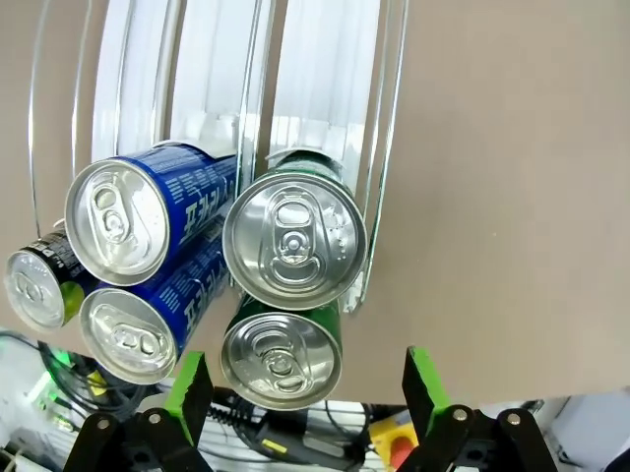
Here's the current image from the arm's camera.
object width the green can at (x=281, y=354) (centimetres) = 4.9
